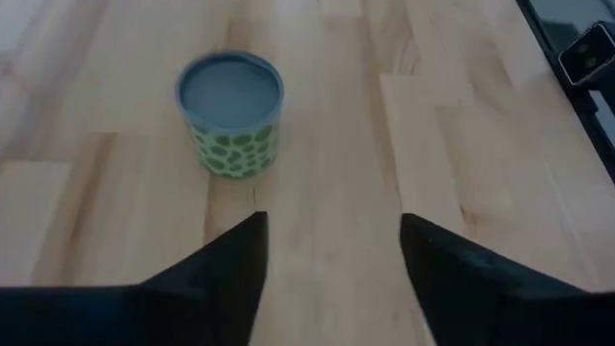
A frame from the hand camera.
Query: What is the depth value of the surface at column 576, row 150? Reply in plain English.
Result: Depth: 28.3 centimetres.
Query: what is distance of the surface at column 447, row 67 to the camera
Reply in plain English.
Result: The depth is 31.0 centimetres.
Query: Length of the straight line joining the surface at column 475, row 200 and the surface at column 545, row 247? Reply in plain English.
Result: About 5.9 centimetres, straight-line.
Query: What is the depth value of the surface at column 545, row 247? Reply in plain English.
Result: Approximately 23.2 centimetres.
Query: Checking: how far is the surface at column 140, row 112 from my camera right now? Reply in plain English.
Result: Approximately 24.1 centimetres.
